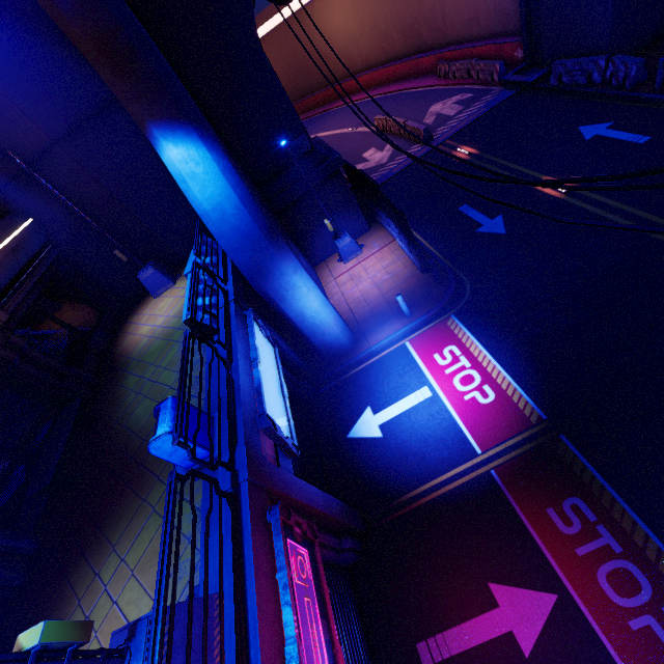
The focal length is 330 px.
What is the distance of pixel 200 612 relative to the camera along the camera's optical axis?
427 cm

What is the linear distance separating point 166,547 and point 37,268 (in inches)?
460

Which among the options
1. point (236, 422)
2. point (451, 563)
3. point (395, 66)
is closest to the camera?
point (236, 422)

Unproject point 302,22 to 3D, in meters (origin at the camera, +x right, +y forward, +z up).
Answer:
(-2.76, 31.00, 28.92)

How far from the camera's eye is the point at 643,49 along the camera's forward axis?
47.6 ft

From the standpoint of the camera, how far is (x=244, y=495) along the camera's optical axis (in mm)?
5086

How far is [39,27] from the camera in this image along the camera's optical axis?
9883 mm

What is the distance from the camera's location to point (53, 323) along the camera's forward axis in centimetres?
1150

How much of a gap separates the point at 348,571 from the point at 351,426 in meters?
3.75

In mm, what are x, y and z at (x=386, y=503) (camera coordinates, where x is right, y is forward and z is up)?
(1425, 8688, -4493)

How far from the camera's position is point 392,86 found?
28.5 m

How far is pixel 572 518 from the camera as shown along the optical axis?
677 cm

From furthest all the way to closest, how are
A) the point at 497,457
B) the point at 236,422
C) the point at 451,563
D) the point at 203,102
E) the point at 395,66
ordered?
the point at 395,66 > the point at 203,102 > the point at 497,457 > the point at 451,563 > the point at 236,422

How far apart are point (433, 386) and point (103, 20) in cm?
1236

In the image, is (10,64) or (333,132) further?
(333,132)

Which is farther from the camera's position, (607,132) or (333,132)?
(333,132)

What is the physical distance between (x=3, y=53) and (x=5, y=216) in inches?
181

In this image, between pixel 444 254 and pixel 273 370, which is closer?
pixel 273 370

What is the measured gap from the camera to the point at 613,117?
13148mm

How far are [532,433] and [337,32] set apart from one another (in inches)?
1448

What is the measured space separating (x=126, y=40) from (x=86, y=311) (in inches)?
368

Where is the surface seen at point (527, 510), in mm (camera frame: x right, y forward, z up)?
(4234, 7188, -3875)

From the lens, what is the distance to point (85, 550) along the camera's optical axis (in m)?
6.57
